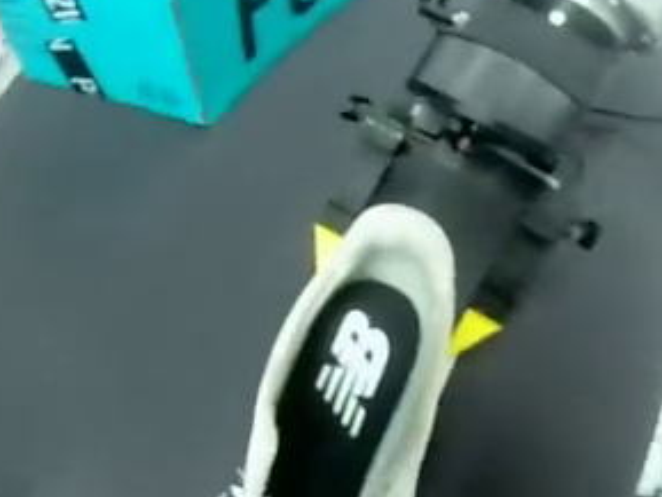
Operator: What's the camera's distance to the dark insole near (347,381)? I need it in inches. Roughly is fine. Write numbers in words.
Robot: Ten inches.
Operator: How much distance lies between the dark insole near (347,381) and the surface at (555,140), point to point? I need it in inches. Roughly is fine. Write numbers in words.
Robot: Six inches.
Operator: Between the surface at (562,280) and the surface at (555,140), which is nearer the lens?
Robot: The surface at (555,140).
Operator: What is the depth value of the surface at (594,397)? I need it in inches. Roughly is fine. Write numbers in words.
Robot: Ten inches.
